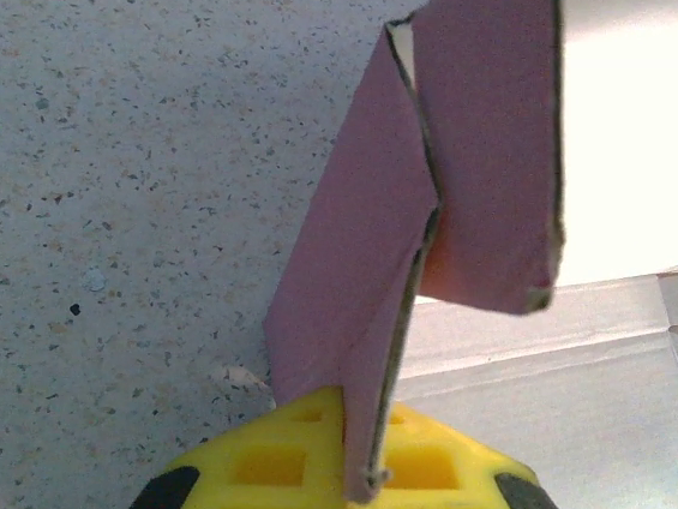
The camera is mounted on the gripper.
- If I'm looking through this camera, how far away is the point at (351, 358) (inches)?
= 3
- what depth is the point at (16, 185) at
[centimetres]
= 16
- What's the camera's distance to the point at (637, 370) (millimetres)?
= 209
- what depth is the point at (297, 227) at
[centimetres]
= 19
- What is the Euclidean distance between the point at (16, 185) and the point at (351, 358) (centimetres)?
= 14
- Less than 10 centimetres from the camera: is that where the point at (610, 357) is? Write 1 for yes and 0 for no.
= 0
